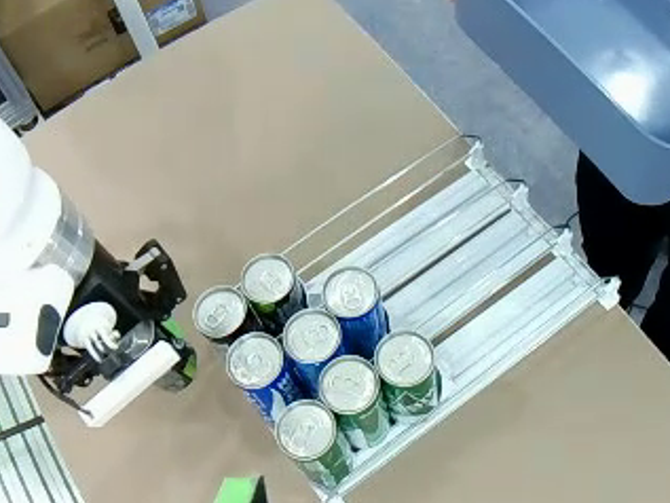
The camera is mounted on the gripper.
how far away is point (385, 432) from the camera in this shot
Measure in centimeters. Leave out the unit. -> 71.0
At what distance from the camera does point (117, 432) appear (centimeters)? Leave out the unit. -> 79.7
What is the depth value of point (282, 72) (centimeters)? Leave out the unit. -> 99.9
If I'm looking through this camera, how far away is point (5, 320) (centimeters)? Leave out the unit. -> 46.6
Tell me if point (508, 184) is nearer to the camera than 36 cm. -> Nope.
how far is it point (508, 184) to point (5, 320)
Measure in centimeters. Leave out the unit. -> 58.8
